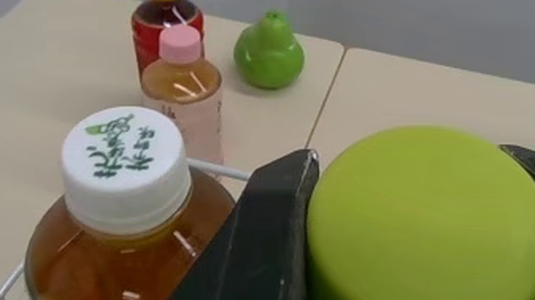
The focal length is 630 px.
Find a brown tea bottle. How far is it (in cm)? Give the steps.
Position in the image: (181, 86)
Opposite edges: (143, 95), (221, 94)
Size in the image = √((221 - 143)² + (95 - 94)²) = 78 px
Physical size ≈ 5.7 cm
Distance = focal length × physical size / size in the image = 630 × 5.7 / 78 = 46.0 cm
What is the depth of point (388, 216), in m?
0.076
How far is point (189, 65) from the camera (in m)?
0.460
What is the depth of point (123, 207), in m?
0.152
